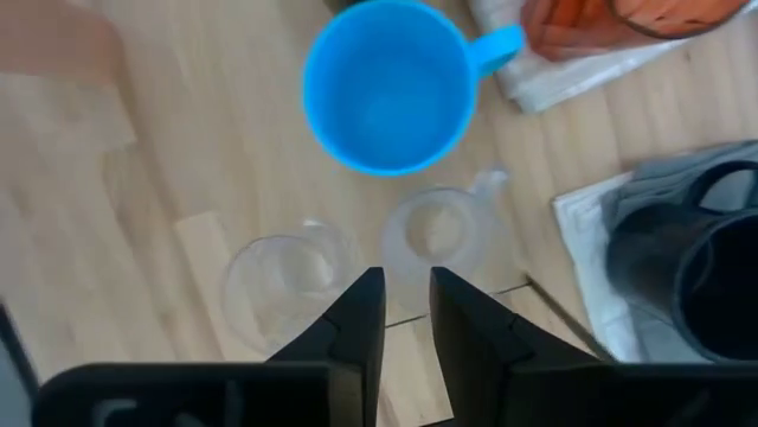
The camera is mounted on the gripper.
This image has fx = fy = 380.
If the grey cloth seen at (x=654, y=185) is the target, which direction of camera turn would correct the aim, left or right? right
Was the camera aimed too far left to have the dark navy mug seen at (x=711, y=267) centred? yes
